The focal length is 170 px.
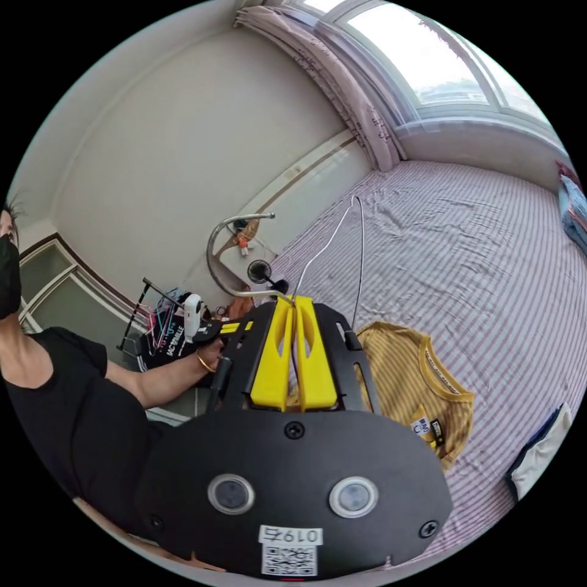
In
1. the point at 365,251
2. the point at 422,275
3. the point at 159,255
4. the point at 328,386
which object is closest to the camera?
the point at 328,386

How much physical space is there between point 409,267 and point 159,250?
72.59 inches

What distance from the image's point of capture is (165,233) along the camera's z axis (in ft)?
3.900

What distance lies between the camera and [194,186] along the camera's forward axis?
1.097 m

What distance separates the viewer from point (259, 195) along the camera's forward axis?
1.270m

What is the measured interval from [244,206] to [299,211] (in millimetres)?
472

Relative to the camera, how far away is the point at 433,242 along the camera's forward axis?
620mm

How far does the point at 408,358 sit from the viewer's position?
1.549 ft

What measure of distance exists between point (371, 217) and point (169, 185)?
1.612m

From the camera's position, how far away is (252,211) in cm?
130.0

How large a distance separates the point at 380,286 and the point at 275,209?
1.061 metres

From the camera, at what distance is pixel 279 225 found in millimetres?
1390

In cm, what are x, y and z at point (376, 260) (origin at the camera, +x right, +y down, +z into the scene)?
(42.3, -18.9, 81.1)

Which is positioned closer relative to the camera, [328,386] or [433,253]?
[328,386]

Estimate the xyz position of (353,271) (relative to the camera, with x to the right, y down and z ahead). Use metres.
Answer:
(0.313, -0.135, 0.882)

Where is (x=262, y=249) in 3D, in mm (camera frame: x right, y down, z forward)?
(-274, -410, 1420)

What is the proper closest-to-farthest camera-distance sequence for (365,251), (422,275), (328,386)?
(328,386) < (422,275) < (365,251)

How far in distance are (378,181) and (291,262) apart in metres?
1.071

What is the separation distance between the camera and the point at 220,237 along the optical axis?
1.315m

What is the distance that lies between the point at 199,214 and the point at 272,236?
668 mm

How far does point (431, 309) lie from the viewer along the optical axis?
1.663 ft

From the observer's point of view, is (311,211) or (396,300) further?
(311,211)

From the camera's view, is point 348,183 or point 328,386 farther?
point 348,183
